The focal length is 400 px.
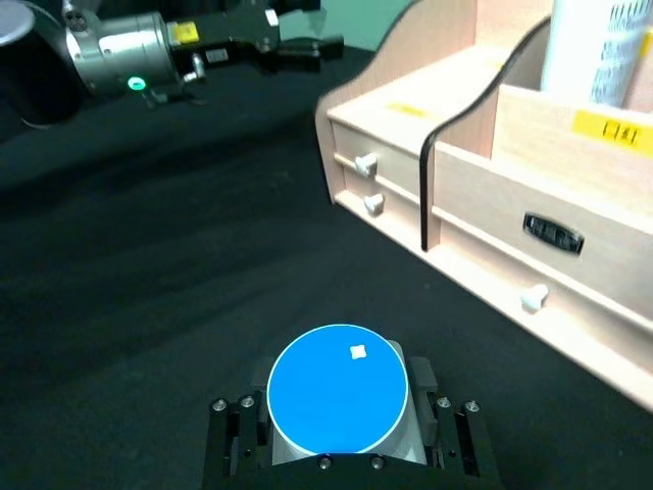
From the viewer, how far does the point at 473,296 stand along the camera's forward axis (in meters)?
0.26

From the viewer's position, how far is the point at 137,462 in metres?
0.22

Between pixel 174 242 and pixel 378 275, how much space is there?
0.619 ft

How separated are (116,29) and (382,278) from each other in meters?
0.29

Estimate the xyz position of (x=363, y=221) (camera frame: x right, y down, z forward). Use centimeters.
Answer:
(3.4, -2.0, 33.6)

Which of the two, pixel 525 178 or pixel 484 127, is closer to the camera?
pixel 525 178

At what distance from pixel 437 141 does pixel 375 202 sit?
0.284ft

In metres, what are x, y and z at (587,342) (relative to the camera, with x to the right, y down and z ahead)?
(0.142, 0.052, 0.214)

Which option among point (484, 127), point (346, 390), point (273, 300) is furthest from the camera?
point (273, 300)

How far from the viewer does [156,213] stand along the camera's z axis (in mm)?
402

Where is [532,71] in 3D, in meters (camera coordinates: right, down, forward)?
(0.134, -0.111, 0.256)

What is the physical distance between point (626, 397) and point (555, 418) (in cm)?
3.7

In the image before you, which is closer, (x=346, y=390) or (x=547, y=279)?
(x=346, y=390)

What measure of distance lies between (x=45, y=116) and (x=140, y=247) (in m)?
0.14

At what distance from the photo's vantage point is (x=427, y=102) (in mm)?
297

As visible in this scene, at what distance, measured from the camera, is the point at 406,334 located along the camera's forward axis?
24.7 centimetres

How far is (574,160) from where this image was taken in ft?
0.74

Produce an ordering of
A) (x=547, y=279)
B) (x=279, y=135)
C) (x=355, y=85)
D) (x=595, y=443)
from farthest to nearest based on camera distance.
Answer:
(x=279, y=135) > (x=355, y=85) > (x=547, y=279) > (x=595, y=443)

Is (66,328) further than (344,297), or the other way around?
(66,328)

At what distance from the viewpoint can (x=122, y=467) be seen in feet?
0.71

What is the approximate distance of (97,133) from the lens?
59.7 centimetres

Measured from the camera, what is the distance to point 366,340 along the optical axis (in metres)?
0.14

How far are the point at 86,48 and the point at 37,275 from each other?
201mm
